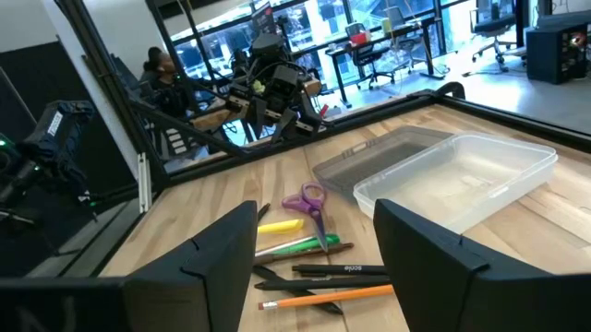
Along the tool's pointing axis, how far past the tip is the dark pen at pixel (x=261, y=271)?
19.3 centimeters
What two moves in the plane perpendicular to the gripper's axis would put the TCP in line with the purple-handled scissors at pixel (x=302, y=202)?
Right 0.2 centimeters; down 17.3 centimeters
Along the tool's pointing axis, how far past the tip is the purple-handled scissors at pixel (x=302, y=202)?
34.2 centimeters
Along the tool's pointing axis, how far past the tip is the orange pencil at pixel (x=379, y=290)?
12.6 centimeters
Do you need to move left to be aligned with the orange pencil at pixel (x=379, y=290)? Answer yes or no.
No
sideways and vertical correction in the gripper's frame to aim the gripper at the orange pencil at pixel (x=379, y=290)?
Right 6.8 centimeters; down 15.3 centimeters
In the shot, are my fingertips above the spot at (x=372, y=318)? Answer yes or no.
Yes
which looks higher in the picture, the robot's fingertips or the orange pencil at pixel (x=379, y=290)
The robot's fingertips
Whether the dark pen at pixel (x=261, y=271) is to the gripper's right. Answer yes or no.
No
